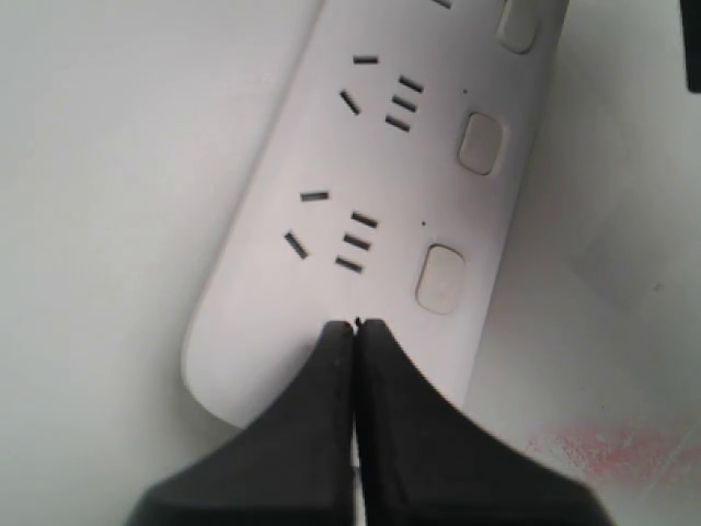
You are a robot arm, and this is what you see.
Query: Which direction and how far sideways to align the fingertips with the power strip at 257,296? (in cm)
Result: 2.4 centimetres to the left
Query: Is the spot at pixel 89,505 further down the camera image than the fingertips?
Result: yes
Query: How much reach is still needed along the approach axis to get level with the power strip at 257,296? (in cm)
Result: 1.8 centimetres
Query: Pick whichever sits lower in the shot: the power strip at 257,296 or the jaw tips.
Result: the jaw tips
